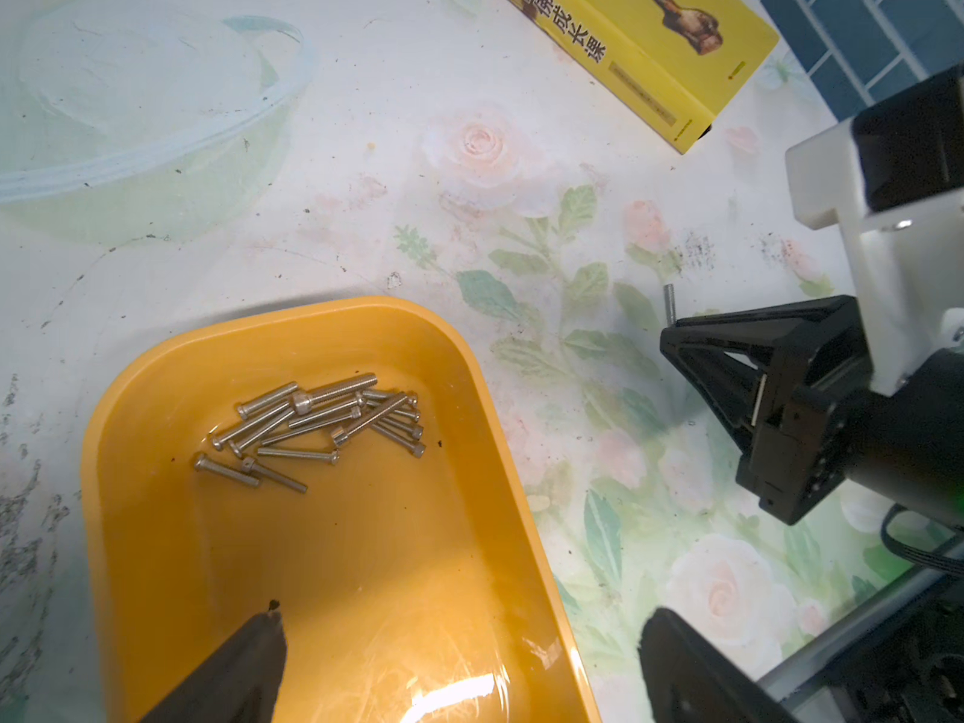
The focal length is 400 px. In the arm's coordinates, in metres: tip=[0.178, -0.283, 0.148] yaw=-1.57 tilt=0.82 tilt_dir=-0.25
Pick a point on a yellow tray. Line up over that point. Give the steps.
Yellow tray: pixel (399, 561)
Spot straight below the gripper: (397, 567)
Offset right in the image ≈ 0.001 m
Offset up in the image ≈ 0.002 m
Image right, in the arm's axes = (cos(yaw), sin(yaw)) = (cos(-1.57), sin(-1.57)) = (0.001, -1.000)
Image up, in the arm's axes = (-sin(yaw), cos(yaw)) = (1.000, 0.001)
Move = offset right * image right + offset up * image up = 0.001 * (0.001, -1.000) + 0.002 * (1.000, 0.001) = (0.002, -0.001) m
Goal = tip + move = (0.178, -0.283) + (0.002, -0.001) = (0.180, -0.284) m
Length of the move = sqrt(0.002^2 + (-0.001)^2) = 0.002 m
Lined up to begin with (within 0.02 m)? 0.002 < 0.02, so yes
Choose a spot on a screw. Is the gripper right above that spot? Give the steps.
Screw: pixel (202, 463)
Spot straight below the gripper: (397, 567)
Offset right in the image ≈ -0.103 m
Offset up in the image ≈ 0.049 m
Image right, in the arm's axes = (cos(yaw), sin(yaw)) = (cos(-1.57), sin(-1.57)) = (0.001, -1.000)
Image up, in the arm's axes = (-sin(yaw), cos(yaw)) = (1.000, 0.001)
Move = offset right * image right + offset up * image up = -0.103 * (0.001, -1.000) + 0.049 * (1.000, 0.001) = (0.049, 0.103) m
Goal = tip + move = (0.178, -0.283) + (0.049, 0.103) = (0.227, -0.180) m
Length of the move = sqrt(0.049^2 + 0.103^2) = 0.114 m
Lined up (within 0.02 m)? 0.114 >= 0.02, so no
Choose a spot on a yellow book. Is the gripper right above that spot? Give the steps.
Yellow book: pixel (672, 56)
Spot straight below the gripper: (397, 567)
Offset right in the image ≈ 0.213 m
Offset up in the image ≈ 0.378 m
Image right, in the arm's axes = (cos(yaw), sin(yaw)) = (cos(-1.57), sin(-1.57)) = (0.001, -1.000)
Image up, in the arm's axes = (-sin(yaw), cos(yaw)) = (1.000, 0.001)
Move = offset right * image right + offset up * image up = 0.213 * (0.001, -1.000) + 0.378 * (1.000, 0.001) = (0.378, -0.213) m
Goal = tip + move = (0.178, -0.283) + (0.378, -0.213) = (0.556, -0.496) m
Length of the move = sqrt(0.378^2 + (-0.213)^2) = 0.434 m
Lined up (within 0.02 m)? 0.434 >= 0.02, so no
